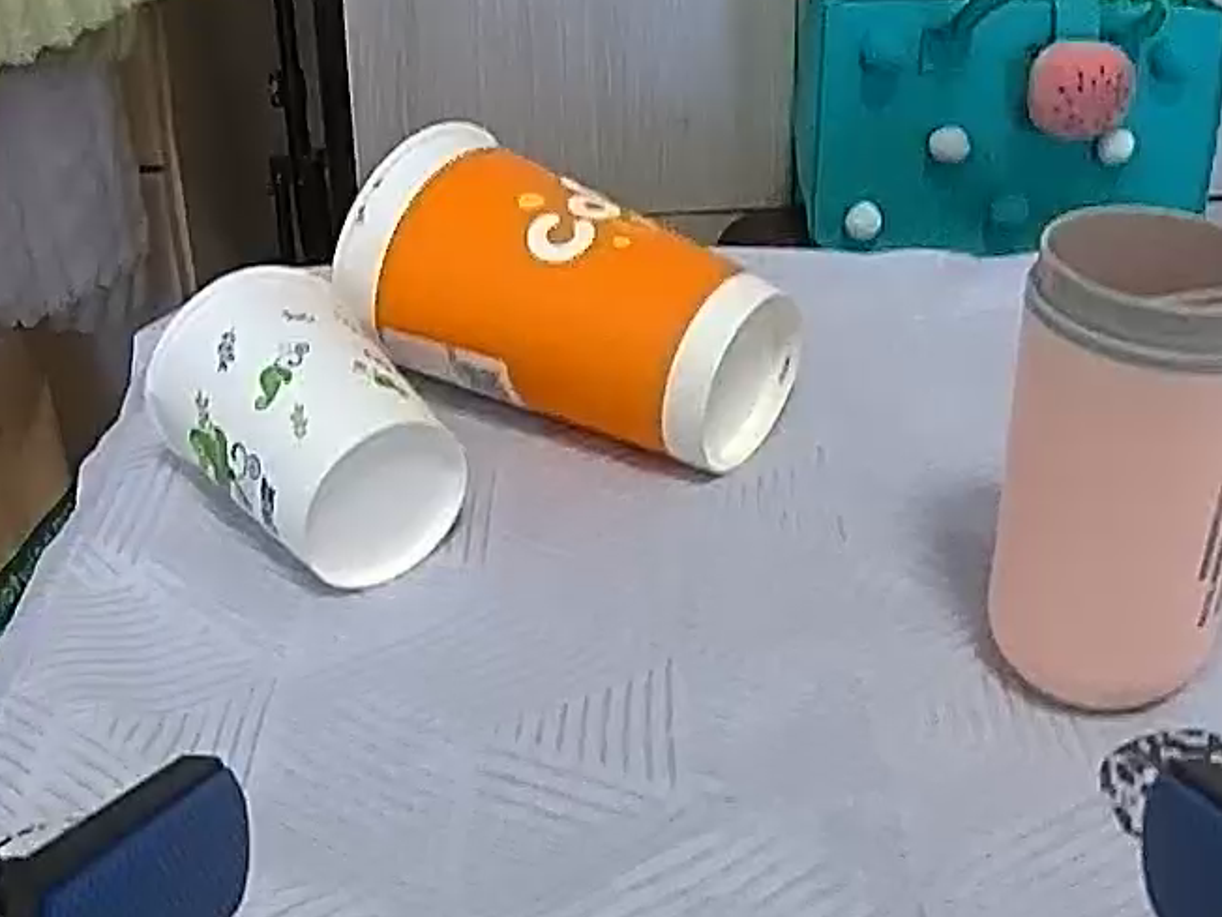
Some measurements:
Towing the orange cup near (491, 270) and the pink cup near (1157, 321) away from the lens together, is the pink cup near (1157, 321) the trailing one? yes
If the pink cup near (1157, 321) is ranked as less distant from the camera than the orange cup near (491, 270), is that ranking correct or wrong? correct
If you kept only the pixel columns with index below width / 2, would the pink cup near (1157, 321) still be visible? no
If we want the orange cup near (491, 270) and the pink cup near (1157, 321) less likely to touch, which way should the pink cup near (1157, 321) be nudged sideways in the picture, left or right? right
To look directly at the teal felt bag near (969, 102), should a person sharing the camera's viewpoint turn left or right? right
